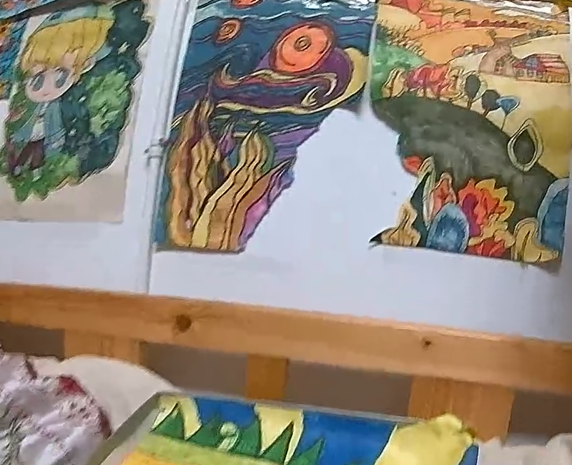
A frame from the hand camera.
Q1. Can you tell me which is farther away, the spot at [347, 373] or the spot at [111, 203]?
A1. The spot at [111, 203].

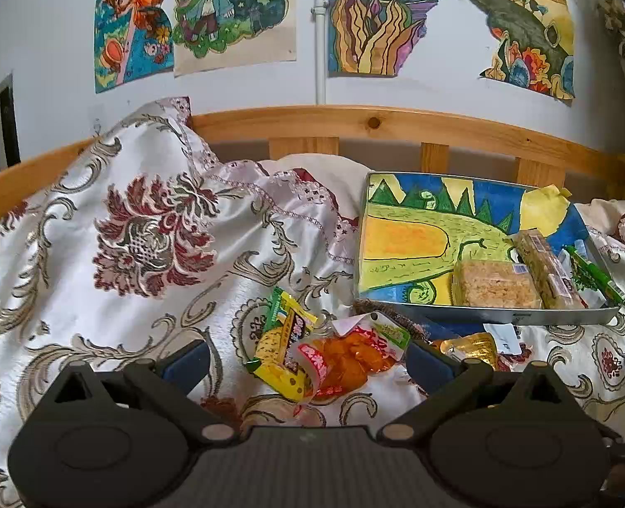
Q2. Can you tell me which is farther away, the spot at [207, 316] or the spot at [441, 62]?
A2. The spot at [441, 62].

